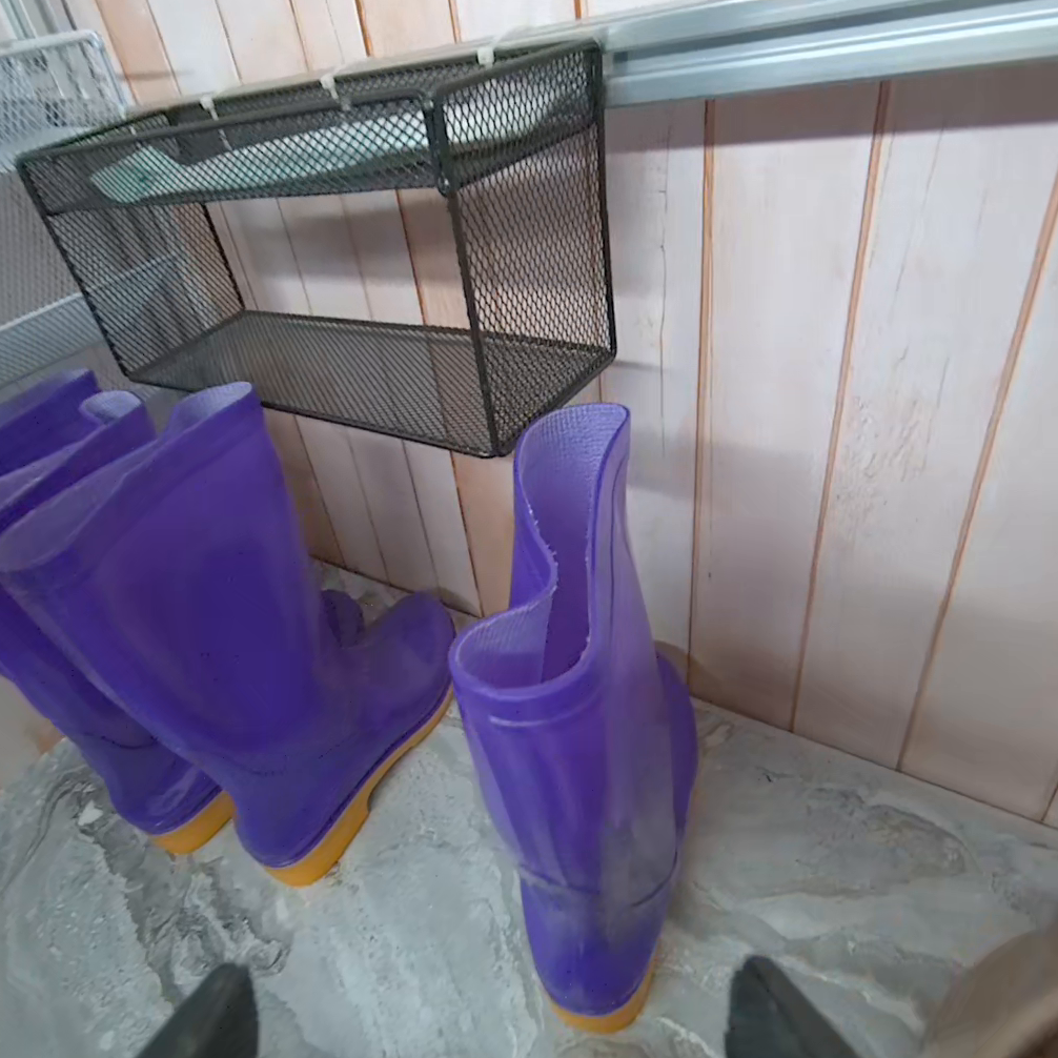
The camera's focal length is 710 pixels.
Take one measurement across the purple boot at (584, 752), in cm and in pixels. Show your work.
True size ~ 27.0 cm
Edge pixels: (518, 445), (640, 1007)
Size in the image = sqrt((640 - 518)**2 + (1007 - 445)**2) = 575 px
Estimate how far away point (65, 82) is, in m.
0.501
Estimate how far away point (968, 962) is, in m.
0.366
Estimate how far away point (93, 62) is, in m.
0.514
